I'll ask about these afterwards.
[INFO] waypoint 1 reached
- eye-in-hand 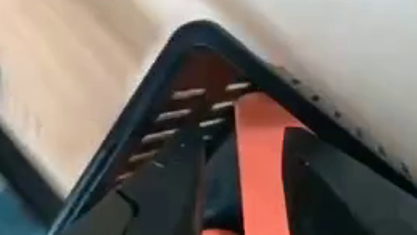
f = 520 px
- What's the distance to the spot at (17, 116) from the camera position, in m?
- 0.208 m.
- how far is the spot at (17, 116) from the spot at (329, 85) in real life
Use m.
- 0.125 m.
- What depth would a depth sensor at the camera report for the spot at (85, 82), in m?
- 0.189 m.
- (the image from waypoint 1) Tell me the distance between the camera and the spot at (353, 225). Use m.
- 0.072 m.
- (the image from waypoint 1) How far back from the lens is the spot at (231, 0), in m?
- 0.157 m.
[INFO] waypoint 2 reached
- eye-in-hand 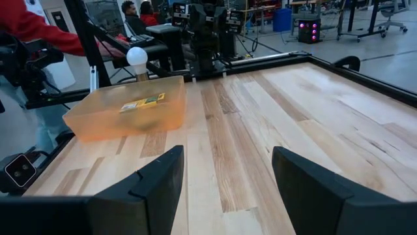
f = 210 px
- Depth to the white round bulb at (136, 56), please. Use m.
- 0.602 m.
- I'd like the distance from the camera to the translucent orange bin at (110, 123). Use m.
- 0.451 m.
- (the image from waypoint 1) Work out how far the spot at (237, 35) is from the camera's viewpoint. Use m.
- 0.159 m.
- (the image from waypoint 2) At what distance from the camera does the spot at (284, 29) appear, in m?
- 4.649 m.
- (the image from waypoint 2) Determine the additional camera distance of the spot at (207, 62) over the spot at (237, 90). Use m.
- 0.112 m.
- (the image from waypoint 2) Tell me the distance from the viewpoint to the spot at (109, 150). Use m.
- 0.427 m.
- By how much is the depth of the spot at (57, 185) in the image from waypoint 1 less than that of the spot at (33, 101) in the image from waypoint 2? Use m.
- 0.513 m.
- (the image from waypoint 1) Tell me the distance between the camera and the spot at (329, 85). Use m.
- 0.153 m.
